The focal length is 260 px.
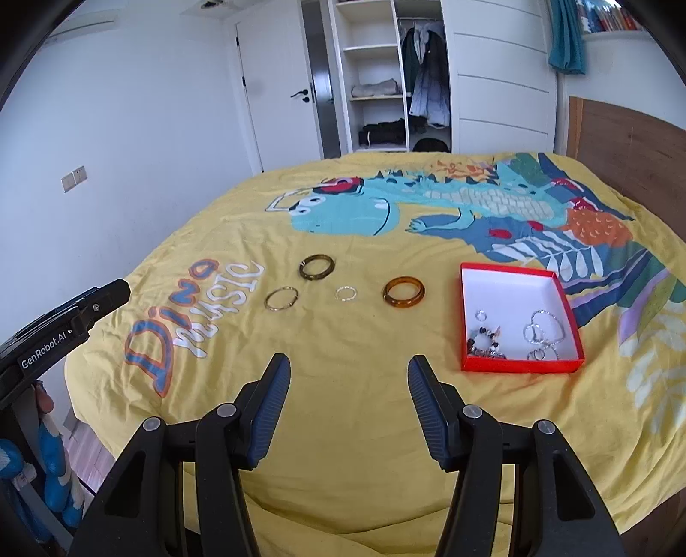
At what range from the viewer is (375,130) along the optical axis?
1.568m

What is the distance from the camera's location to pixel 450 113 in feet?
4.092

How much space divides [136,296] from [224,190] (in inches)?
70.96

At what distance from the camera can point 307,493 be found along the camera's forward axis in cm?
23.5

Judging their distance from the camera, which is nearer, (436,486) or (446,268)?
(436,486)

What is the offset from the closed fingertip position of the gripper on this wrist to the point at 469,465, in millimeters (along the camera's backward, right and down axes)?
(76, 30, 9)

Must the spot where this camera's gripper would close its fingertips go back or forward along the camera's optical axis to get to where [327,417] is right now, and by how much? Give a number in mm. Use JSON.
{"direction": "forward", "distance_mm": 182}

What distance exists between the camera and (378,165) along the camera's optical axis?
1.068 metres

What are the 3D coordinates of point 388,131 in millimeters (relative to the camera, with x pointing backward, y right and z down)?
(-1532, 262, -1084)

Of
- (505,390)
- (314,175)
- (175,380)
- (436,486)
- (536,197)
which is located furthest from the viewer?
(314,175)

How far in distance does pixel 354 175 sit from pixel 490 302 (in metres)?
0.798

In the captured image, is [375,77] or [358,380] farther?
[375,77]

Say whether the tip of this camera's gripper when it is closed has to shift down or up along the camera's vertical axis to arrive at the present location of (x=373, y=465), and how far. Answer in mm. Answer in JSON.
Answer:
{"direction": "down", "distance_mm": 162}

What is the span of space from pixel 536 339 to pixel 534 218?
1.513ft

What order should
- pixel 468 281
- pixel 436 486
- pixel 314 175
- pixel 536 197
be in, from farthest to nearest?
pixel 314 175 → pixel 536 197 → pixel 468 281 → pixel 436 486

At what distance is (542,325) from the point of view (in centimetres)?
36.2

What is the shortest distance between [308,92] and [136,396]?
6.658ft

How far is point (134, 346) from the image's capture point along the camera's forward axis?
0.421m

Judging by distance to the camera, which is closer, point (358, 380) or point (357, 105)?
point (358, 380)

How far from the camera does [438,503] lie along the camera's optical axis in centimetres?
21.0

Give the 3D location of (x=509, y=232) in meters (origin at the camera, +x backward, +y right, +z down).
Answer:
(-0.575, 0.408, -0.152)

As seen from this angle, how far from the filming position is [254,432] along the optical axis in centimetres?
7.0

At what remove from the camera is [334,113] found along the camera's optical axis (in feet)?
5.887

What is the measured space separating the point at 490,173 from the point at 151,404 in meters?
1.281

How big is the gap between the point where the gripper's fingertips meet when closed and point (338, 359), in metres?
0.259

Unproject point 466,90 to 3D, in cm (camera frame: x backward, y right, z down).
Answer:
(-110.8, 69.4, -119.7)

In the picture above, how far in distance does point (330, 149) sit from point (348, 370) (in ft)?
6.603
